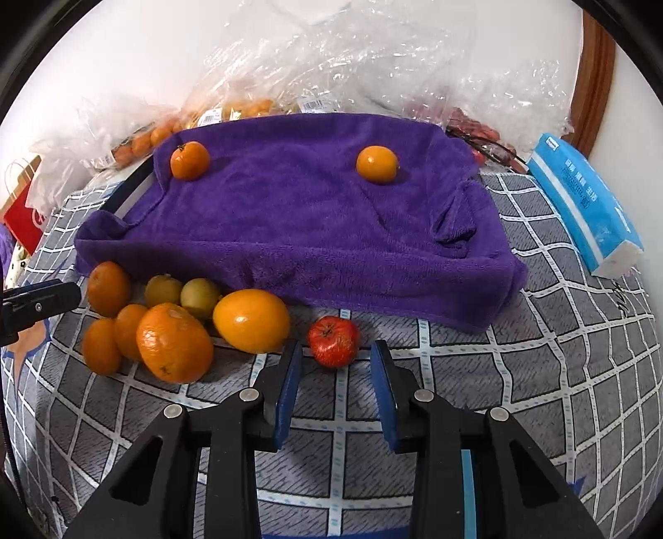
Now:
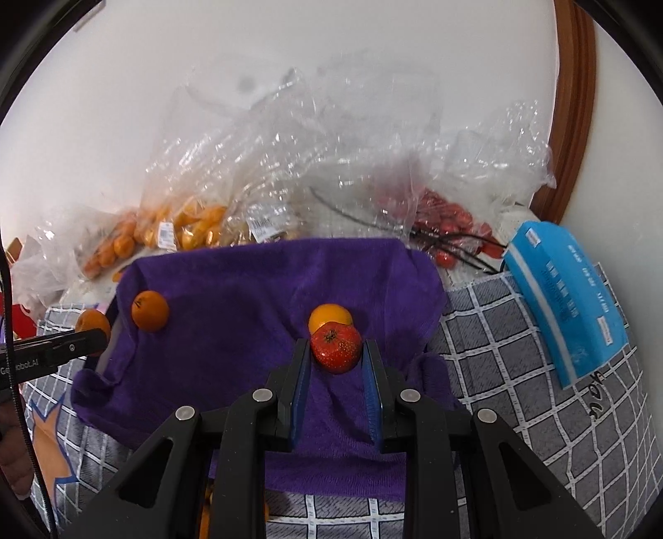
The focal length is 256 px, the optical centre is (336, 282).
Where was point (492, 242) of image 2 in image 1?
[518, 158]
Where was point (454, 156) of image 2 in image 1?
[485, 92]
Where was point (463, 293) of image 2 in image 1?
[493, 178]
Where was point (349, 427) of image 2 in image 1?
[395, 241]
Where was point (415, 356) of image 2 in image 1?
[459, 185]
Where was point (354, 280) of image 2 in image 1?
[397, 147]
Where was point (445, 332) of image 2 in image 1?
hidden
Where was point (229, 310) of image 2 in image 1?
[273, 161]
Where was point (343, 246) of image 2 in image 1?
[388, 121]
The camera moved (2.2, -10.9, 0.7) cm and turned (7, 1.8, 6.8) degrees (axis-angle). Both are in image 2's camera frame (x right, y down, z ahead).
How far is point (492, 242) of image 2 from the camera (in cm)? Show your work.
Same point in image 1: (518, 158)
Lens distortion: too large to triangulate
Depth ≈ 26.1 cm
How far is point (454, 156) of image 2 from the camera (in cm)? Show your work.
Same point in image 1: (485, 92)
Lens distortion: too large to triangulate
Depth ≈ 29.0 cm
